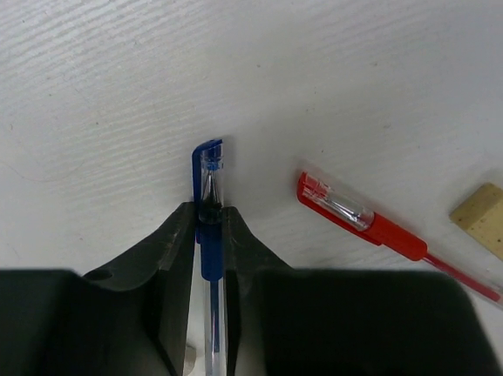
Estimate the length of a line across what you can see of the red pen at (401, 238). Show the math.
Actual size ≈ 1.0 cm
Opposite edges: (395, 251), (407, 230)
Size in pixels = sqrt((407 - 395)^2 + (251 - 230)^2) = 24 px
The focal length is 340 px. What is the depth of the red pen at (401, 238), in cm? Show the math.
Depth = focal length * actual size / size in pixels = 340 * 1.0 / 24 = 14.2 cm
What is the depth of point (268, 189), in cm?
14.6
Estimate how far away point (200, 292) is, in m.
0.17
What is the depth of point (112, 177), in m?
0.15
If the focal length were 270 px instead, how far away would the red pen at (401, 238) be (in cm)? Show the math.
Depth = focal length * actual size / size in pixels = 270 * 1.0 / 24 = 11.2 cm
